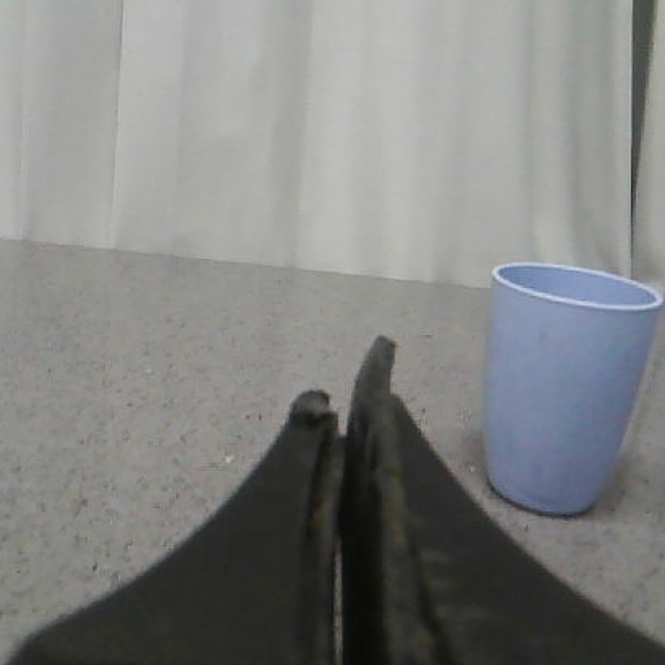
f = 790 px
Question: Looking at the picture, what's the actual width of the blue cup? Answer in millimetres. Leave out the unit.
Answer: 66

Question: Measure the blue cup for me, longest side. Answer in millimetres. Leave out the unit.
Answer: 123

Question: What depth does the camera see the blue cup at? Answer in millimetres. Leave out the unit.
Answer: 342

